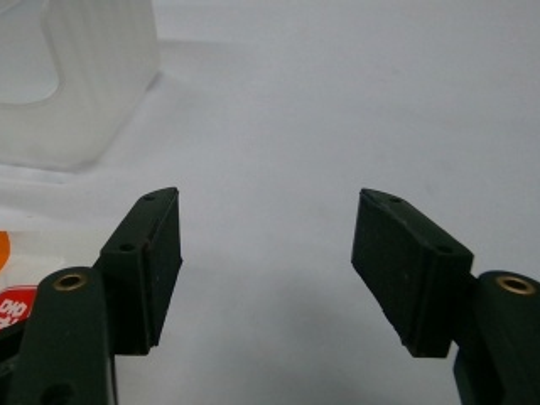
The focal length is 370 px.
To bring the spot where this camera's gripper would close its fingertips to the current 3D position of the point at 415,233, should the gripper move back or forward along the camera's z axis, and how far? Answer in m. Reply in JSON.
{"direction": "back", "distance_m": 0.032}

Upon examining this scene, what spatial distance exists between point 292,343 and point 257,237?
54 mm

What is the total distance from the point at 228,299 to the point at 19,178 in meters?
0.157

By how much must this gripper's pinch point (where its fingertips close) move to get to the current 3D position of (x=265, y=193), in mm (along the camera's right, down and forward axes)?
(-1, -14, 86)

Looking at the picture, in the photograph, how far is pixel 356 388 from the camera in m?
0.136

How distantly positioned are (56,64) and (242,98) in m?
0.122

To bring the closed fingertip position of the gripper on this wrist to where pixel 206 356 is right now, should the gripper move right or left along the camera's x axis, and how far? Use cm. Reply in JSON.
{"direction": "left", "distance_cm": 2.3}

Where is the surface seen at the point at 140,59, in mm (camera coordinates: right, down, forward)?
(-89, -98, 244)

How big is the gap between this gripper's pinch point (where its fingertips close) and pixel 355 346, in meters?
0.068

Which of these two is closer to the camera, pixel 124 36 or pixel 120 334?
pixel 120 334

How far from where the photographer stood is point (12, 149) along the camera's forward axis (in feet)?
0.659

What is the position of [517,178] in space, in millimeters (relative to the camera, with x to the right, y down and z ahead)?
(127, -13, 201)

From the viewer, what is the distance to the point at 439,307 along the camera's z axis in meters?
0.077

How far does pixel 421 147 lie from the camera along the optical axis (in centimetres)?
21.8

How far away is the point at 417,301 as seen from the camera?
0.079 m

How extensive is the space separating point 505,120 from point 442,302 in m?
0.198

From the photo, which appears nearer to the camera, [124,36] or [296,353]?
[296,353]

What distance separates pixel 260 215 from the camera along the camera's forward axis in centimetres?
18.9

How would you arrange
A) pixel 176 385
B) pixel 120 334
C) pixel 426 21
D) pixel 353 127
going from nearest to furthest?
pixel 120 334 < pixel 176 385 < pixel 353 127 < pixel 426 21

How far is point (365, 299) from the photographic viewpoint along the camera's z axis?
15.8 centimetres

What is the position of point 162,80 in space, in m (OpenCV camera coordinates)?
(-0.083, -0.095, 0.276)

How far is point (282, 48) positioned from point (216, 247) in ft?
0.643

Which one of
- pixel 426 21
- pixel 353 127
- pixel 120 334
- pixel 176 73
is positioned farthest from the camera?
pixel 426 21

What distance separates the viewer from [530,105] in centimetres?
23.9

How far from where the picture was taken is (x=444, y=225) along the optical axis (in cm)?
18.2

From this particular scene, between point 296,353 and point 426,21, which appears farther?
point 426,21

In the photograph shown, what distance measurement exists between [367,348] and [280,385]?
0.036 m
